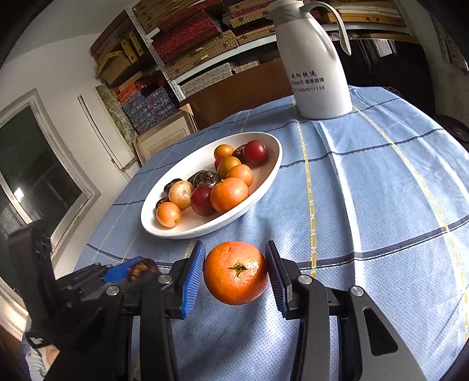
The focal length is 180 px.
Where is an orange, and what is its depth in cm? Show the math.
Location: (230, 192)
Endpoints: (211, 204), (245, 182)
Size in the image = √((245 − 211)² + (204 − 182)²) = 40 px
Real size ≈ 4.6 cm
Distance from the camera = focal length × real size ÷ size in the image = 180 × 4.6 ÷ 40 = 20.7 cm
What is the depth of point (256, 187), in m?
0.25
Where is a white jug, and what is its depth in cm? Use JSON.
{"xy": [310, 58], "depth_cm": 25.7}
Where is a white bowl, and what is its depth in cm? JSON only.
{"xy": [199, 161], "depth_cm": 38.4}
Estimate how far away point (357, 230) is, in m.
0.14
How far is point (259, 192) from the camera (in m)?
0.19
